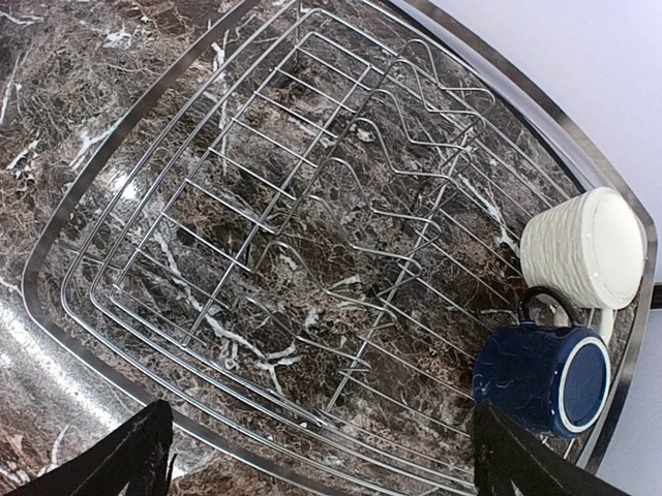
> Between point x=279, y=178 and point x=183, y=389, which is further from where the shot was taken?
point x=279, y=178
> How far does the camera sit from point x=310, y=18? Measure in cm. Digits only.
31.3
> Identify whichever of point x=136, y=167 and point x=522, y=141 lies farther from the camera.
point x=522, y=141
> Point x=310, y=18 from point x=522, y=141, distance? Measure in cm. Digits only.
27.1
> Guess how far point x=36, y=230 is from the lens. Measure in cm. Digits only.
22.6
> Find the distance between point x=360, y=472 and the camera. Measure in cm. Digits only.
25.6
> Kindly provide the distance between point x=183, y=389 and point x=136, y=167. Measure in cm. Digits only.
17.7
